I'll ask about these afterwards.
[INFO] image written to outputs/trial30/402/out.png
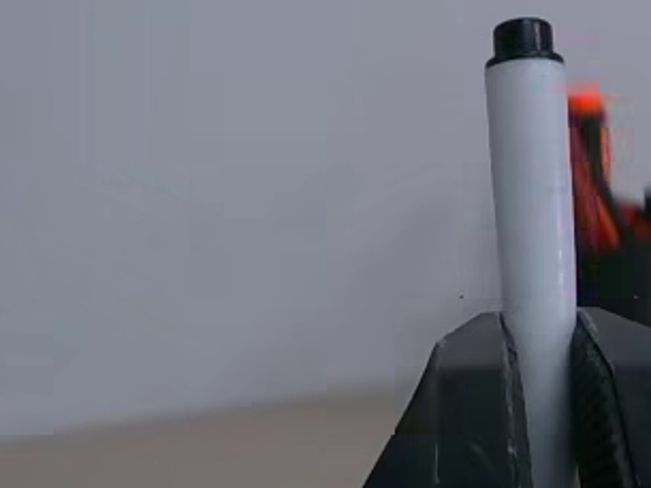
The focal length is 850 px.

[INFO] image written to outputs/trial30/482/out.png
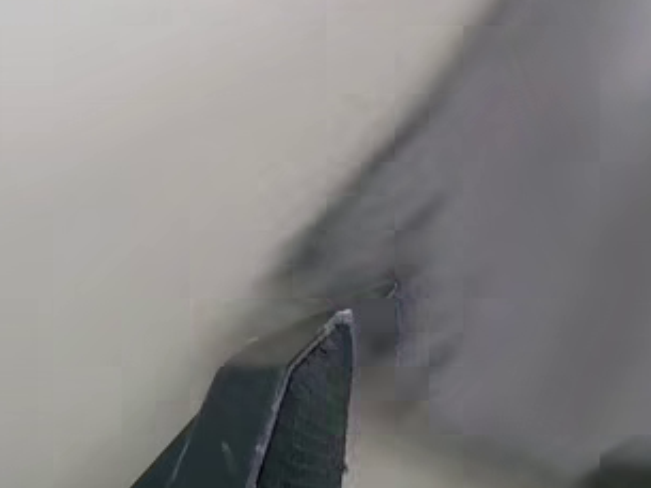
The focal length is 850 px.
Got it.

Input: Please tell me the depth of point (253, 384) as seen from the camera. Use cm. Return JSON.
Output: {"estimate_cm": 7.8}
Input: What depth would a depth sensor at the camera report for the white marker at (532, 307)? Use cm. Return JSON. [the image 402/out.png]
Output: {"estimate_cm": 9.3}
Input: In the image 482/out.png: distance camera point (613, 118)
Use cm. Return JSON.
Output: {"estimate_cm": 18.8}
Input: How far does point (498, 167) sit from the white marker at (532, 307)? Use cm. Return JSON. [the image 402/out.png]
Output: {"estimate_cm": 1.7}
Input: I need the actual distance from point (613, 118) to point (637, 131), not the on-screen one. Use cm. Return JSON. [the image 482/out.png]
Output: {"estimate_cm": 0.7}
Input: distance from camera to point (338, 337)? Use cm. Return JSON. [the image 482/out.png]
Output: {"estimate_cm": 10.0}
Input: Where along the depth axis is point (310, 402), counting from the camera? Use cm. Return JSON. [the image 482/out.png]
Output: {"estimate_cm": 8.3}
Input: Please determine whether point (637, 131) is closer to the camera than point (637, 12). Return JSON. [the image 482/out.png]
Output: {"estimate": true}
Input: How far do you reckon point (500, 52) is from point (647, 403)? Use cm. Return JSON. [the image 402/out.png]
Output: {"estimate_cm": 4.8}
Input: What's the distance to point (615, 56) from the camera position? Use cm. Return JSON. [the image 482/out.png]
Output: {"estimate_cm": 20.2}
